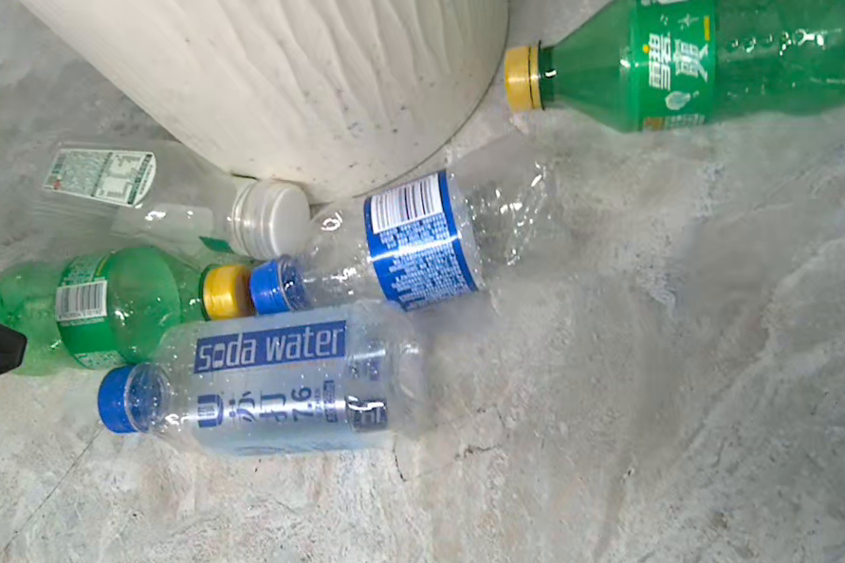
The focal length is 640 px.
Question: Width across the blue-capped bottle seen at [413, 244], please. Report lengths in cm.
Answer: It measures about 5.3 cm.

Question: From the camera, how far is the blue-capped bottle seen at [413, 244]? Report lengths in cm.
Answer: About 28.5 cm.

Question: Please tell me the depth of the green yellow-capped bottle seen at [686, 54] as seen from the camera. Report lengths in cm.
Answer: It's 27.7 cm away.

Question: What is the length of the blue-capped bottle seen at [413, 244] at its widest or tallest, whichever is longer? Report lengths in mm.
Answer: It's about 160 mm long.

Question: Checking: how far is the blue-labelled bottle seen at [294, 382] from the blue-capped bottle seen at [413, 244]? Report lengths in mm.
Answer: 77 mm

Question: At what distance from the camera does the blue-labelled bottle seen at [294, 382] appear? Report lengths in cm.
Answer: Close to 27.4 cm.

